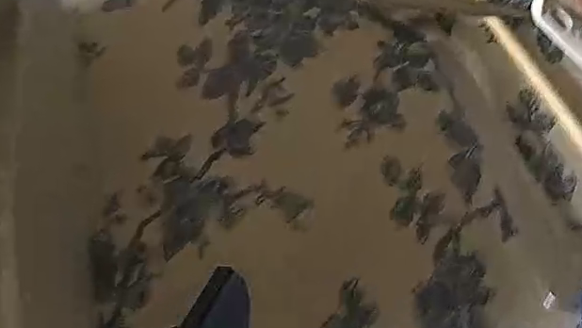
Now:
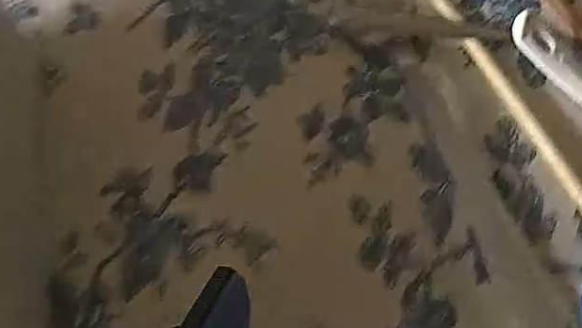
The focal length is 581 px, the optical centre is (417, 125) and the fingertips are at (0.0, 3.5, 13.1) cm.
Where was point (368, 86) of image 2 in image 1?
[398, 59]
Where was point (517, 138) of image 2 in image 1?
[537, 107]
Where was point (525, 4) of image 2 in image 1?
out of view
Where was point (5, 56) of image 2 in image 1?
[45, 31]
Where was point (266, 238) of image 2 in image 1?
[302, 199]
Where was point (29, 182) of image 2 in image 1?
[69, 148]
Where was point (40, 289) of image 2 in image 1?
[80, 249]
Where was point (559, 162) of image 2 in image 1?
[577, 130]
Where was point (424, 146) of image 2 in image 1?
[451, 114]
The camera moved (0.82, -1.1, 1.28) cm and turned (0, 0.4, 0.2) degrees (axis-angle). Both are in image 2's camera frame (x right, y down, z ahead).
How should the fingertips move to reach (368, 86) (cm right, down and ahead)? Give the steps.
Match in image 1: (398, 59)
Lens distortion: small
Corrected for the turn = (398, 59) rotated by (0, -0.4, -0.2) degrees = (394, 59)
Disparity in y = 59 - 86 = -27 px
Pixels from centre = 59 - 125 = -66 px
Depth = (focal length · move down - pixels from centre · move ahead) / disparity = (581 · (-1.1) - (-66) · 1.28) / (-27) = (-639.1 - (-84.48)) / (-27) = -554.62 / (-27) = 20.5 cm
Right of the camera = (x - centre x) · depth / focal length = (368 - 417) · 20.5 / 581 = -1.7 cm
Down from the camera = (y - centre y) · depth / focal length = (86 - 125) · 20.5 / 581 = -1.4 cm
Offset = (right, down, depth) - fingertips = (-1.7, -1.4, 20.5) - (0.0, 3.5, 13.1) = (-1.7, -4.9, 7.4) cm
If I closed now, would that point be between the fingertips? no
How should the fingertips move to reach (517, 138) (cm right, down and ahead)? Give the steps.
Match in image 1: (537, 107)
Lens distortion: small
Corrected for the turn = (537, 107) rotated by (0, -0.4, -0.2) degrees = (533, 107)
Disparity in y = 107 - 138 = -31 px
Pixels from centre = 107 - 125 = -18 px
Depth = (focal length · move down - pixels from centre · move ahead) / disparity = (581 · (-1.1) - (-18) · 1.28) / (-31) = (-639.1 - (-23.04)) / (-31) = -616.06 / (-31) = 19.9 cm
Right of the camera = (x - centre x) · depth / focal length = (517 - 417) · 19.9 / 581 = 3.4 cm
Down from the camera = (y - centre y) · depth / focal length = (138 - 125) · 19.9 / 581 = 0.4 cm
Offset = (right, down, depth) - fingertips = (3.4, 0.4, 19.9) - (0.0, 3.5, 13.1) = (3.4, -3.1, 6.8) cm
If I closed now, would that point be between the fingertips? no
